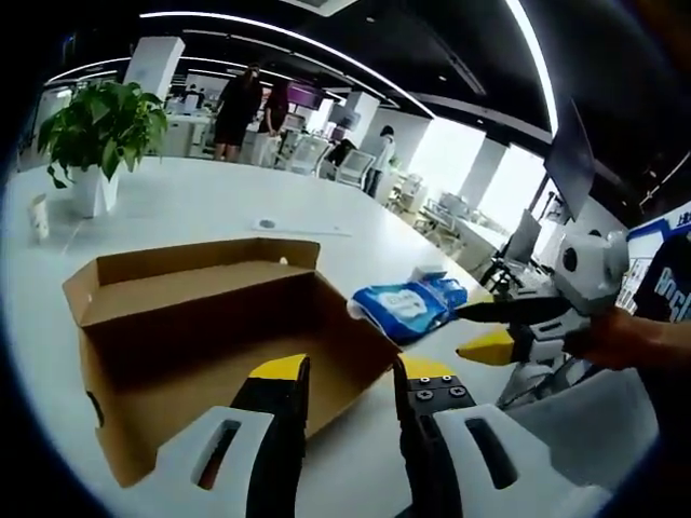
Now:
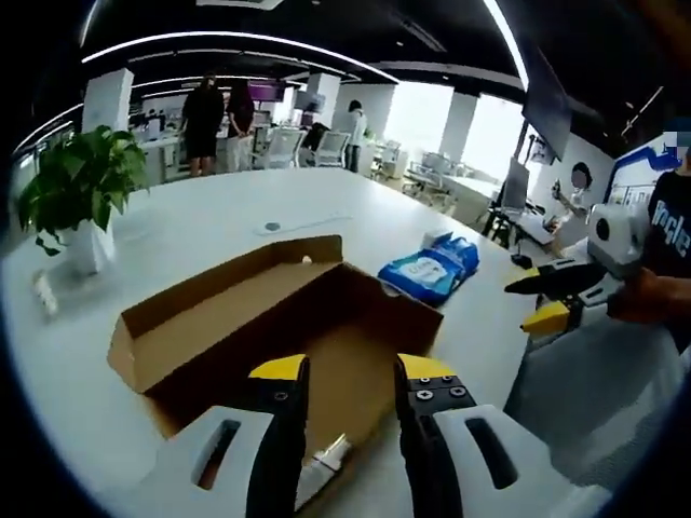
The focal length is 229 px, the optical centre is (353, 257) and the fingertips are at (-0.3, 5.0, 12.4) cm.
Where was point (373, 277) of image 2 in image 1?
[340, 294]
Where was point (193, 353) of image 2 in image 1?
[141, 309]
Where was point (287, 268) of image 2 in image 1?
[264, 264]
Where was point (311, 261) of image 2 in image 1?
[287, 263]
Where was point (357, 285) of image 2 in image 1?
[323, 298]
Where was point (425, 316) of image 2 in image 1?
[383, 348]
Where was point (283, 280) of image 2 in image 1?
[254, 272]
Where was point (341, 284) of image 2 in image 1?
[308, 293]
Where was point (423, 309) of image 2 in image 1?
[382, 339]
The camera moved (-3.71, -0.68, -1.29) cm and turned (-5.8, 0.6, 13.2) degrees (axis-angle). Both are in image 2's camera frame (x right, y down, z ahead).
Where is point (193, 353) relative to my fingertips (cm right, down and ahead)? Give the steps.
Match in image 1: (141, 309)
Lens distortion: too large to triangulate
Depth by eye ~ 15.4 cm
Right of the camera ~ -14.4 cm
Down from the camera ~ 8.6 cm
From the fingertips = (right, down, depth) - fingertips = (-14.4, 8.6, 15.4) - (-0.3, 5.0, 12.4) = (-14.1, 3.6, 3.0) cm
If I closed now, would that point be between the fingertips? no
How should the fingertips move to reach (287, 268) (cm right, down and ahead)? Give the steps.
Match in image 1: (264, 264)
Lens distortion: too large to triangulate
Depth by eye ~ 34.9 cm
Right of the camera ~ -10.4 cm
Down from the camera ~ 1.7 cm
From the fingertips = (right, down, depth) - fingertips = (-10.4, 1.7, 34.9) - (-0.3, 5.0, 12.4) = (-10.1, -3.3, 22.5) cm
If I closed now, would that point be between the fingertips? no
